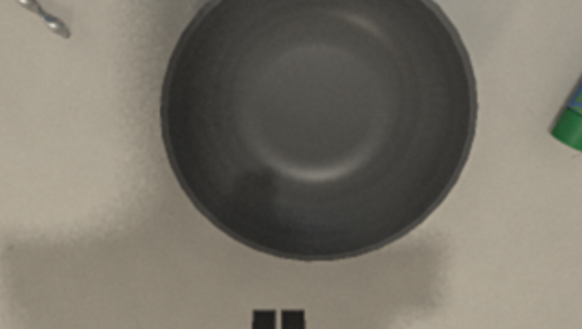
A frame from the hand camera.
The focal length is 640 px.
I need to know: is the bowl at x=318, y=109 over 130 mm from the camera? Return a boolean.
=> True
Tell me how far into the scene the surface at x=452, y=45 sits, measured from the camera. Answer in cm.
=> 24.9 cm
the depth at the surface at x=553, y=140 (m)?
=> 0.296 m
